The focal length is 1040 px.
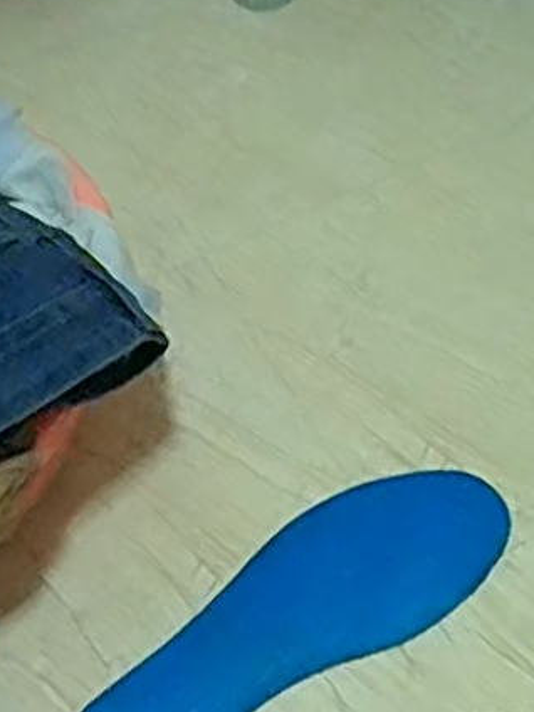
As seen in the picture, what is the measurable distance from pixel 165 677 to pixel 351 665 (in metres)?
0.101

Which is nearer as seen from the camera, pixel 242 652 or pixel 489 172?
pixel 242 652

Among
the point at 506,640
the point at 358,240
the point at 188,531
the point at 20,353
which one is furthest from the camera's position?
the point at 358,240

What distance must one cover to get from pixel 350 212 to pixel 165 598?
30.8 cm

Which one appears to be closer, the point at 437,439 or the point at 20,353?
the point at 20,353

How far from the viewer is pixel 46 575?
617 mm

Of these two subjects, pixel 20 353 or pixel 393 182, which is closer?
pixel 20 353

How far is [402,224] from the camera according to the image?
0.741m

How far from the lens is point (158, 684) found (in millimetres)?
577

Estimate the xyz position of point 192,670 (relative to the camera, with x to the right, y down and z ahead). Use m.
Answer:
(-0.040, 0.170, 0.579)

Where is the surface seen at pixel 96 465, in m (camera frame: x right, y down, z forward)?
(-0.106, 0.068, 0.656)

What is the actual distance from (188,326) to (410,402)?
6.29 inches

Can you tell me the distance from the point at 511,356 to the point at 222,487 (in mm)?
205

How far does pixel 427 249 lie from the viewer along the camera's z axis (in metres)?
0.727

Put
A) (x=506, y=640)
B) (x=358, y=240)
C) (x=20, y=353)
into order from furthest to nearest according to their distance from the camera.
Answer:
(x=358, y=240), (x=506, y=640), (x=20, y=353)

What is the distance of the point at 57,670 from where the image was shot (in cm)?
58.4

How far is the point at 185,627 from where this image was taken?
0.593m

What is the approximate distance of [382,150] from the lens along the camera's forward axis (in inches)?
30.84

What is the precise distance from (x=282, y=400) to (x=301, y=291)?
0.088m

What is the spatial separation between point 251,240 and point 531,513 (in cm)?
27.8

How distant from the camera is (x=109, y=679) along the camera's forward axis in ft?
1.904

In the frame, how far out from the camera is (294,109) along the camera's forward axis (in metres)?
0.822

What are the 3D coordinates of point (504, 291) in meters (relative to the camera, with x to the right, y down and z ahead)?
(0.162, -0.044, 0.704)
